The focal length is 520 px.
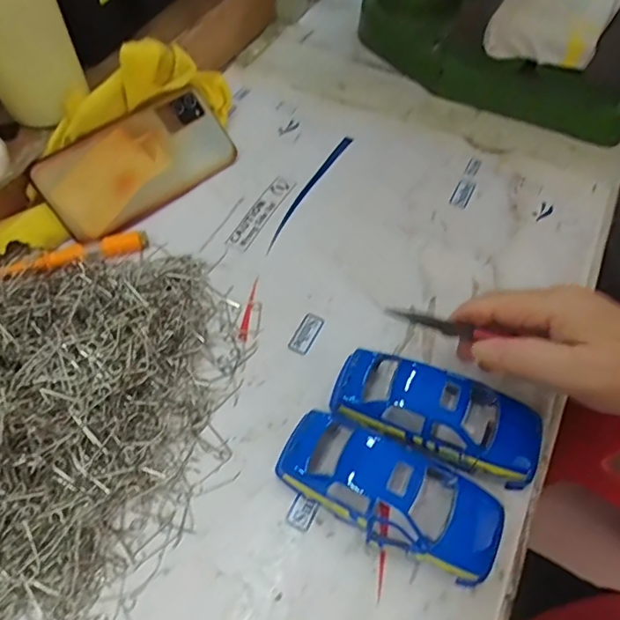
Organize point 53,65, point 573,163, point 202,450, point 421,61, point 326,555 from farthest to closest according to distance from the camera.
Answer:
point 421,61 > point 573,163 > point 53,65 > point 202,450 > point 326,555

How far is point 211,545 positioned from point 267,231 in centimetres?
24.4

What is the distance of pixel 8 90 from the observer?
0.394 meters

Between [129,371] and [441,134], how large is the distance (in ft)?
1.215

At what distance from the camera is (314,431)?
0.304 meters

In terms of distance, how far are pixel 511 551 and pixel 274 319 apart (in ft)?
0.700

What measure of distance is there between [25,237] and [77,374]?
14.4cm

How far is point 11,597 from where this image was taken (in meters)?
0.275

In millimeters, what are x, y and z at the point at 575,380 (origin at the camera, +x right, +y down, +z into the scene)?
(136, 36, 265)

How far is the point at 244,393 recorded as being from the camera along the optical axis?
0.351 metres

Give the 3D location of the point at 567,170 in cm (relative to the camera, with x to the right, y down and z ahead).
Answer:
(24.2, -13.1, 48.5)

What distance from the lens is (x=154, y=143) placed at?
1.447 ft

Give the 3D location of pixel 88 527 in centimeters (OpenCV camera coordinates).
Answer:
(-12.6, 12.4, 29.3)

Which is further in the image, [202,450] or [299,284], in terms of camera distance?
[299,284]

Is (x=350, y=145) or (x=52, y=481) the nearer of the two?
(x=52, y=481)

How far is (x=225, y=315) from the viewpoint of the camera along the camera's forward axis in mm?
385

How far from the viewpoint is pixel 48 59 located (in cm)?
39.0

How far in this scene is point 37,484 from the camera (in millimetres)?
294

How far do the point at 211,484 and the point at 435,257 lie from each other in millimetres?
242

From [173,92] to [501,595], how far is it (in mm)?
439

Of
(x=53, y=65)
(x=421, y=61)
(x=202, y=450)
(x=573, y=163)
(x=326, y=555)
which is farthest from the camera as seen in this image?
(x=421, y=61)

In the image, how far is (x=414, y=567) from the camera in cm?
28.8
